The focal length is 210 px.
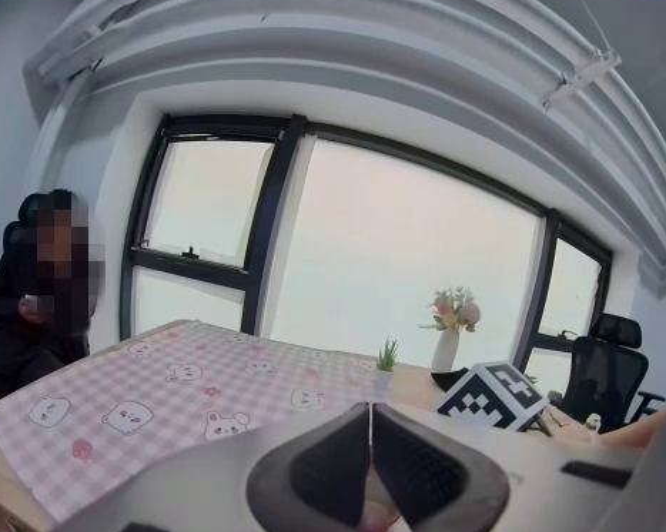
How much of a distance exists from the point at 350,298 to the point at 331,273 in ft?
0.554

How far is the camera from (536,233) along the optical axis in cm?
107.3

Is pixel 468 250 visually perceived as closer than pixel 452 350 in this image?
No

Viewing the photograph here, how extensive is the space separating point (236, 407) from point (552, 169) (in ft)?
5.320

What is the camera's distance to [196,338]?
621mm

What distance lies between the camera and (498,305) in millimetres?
1089

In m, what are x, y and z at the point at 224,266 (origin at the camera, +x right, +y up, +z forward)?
(-0.589, 0.010, 1.148)

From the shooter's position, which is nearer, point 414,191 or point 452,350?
point 452,350

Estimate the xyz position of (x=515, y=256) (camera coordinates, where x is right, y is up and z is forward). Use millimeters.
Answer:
(1152, 101, 1092)

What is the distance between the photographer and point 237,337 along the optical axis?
0.714 metres

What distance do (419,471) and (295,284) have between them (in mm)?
1133

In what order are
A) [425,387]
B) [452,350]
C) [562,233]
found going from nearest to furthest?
[425,387], [452,350], [562,233]

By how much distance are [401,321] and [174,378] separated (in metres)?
1.031

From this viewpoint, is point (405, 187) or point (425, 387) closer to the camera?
point (425, 387)

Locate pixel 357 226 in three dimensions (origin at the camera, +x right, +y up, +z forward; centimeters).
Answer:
(12.5, 21.4, 114.6)

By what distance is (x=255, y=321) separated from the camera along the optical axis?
3.499 feet

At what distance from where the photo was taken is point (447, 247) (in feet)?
3.657

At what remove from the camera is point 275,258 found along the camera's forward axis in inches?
45.60

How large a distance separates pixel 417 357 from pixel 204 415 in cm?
110.2

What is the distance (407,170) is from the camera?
3.729 ft

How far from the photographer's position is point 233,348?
62.0 centimetres

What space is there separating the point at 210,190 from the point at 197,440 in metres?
1.268

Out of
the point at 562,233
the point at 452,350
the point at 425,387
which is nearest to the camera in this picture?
the point at 425,387
